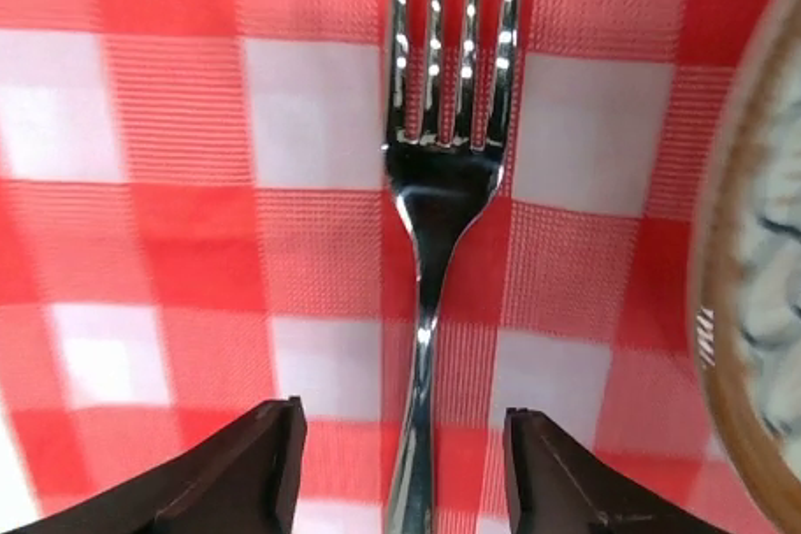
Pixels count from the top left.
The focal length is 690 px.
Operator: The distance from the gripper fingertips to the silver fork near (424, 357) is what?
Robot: 2.7 centimetres, roughly.
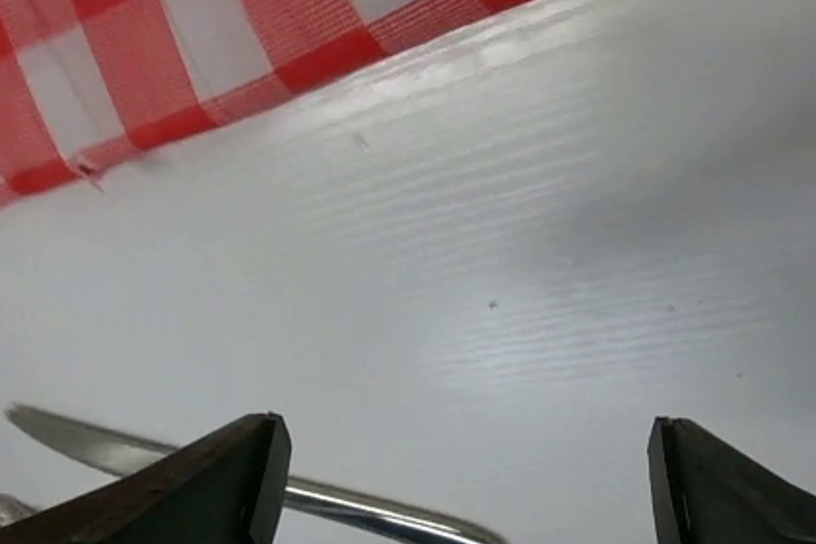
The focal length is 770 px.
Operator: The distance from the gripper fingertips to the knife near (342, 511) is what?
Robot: 16.2 centimetres, roughly.
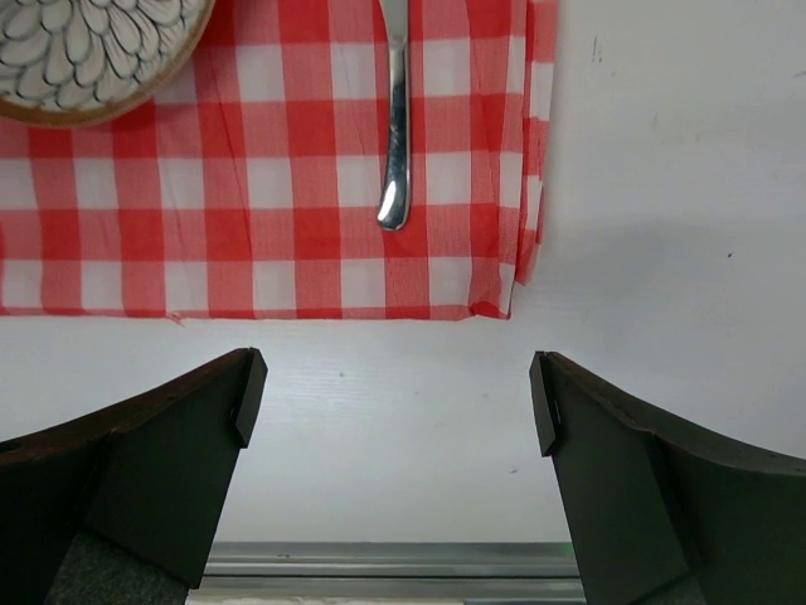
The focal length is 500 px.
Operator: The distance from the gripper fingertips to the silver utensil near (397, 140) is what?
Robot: 18.9 centimetres, roughly.
